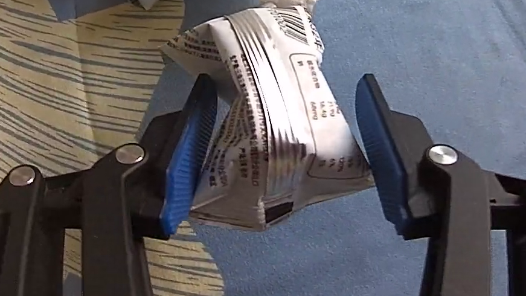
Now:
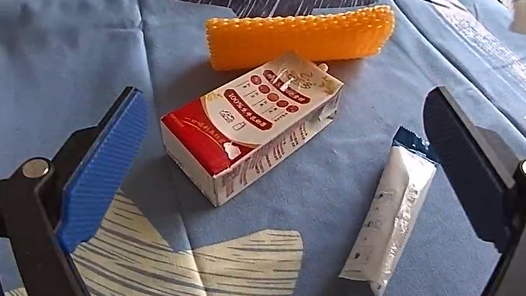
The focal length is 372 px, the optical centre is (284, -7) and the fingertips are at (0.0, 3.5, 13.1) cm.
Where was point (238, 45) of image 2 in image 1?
out of view
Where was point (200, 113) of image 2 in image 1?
out of view
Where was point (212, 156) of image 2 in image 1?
out of view
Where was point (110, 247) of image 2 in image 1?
[8, 25]
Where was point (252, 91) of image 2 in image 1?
out of view
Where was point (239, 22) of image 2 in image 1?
out of view
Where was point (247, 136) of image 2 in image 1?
out of view
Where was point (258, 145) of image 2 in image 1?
out of view
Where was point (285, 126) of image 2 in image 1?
out of view
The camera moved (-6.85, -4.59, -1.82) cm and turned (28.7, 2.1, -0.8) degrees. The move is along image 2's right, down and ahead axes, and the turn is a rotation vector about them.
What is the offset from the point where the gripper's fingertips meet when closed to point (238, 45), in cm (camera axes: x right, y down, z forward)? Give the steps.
Match in image 1: out of view, so can't triangulate
Estimated depth ≈ 26.7 cm
Right of the camera = (x - centre x) × depth / focal length = (238 - 284) × 26.7 / 372 = -3.3 cm
Down from the camera = (y - centre y) × depth / focal length = (45 - (-7)) × 26.7 / 372 = 3.7 cm
From the fingertips = (right, down, depth) - fingertips = (-3.3, 3.7, 26.7) - (0.0, 3.5, 13.1) = (-3.3, 0.2, 13.6) cm
Would the fingertips close on that exact spot? no
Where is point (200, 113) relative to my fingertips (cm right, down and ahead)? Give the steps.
Match in image 1: out of view, so can't triangulate
Estimated depth ≈ 21.1 cm
Right of the camera ≈ -5.0 cm
Down from the camera ≈ 7.2 cm
From the fingertips = (right, down, depth) - fingertips = (-5.0, 7.2, 21.1) - (0.0, 3.5, 13.1) = (-5.0, 3.7, 8.0) cm
Would the fingertips close on that exact spot? no
